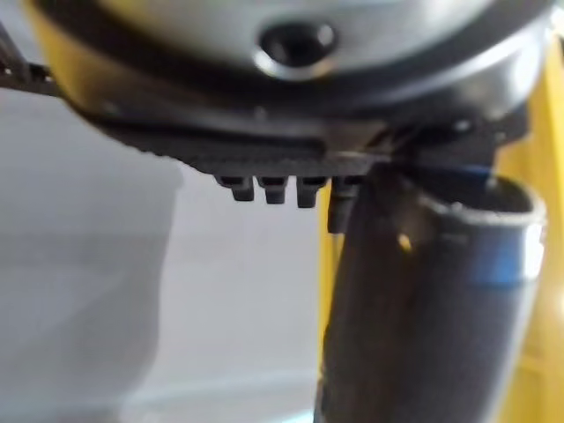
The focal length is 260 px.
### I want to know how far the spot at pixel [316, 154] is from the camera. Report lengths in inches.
2.6 inches

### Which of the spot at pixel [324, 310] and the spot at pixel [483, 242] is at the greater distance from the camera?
the spot at pixel [324, 310]

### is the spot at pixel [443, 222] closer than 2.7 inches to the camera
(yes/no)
yes

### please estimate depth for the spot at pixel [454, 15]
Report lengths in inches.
1.4 inches

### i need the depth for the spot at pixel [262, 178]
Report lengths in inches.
4.9 inches

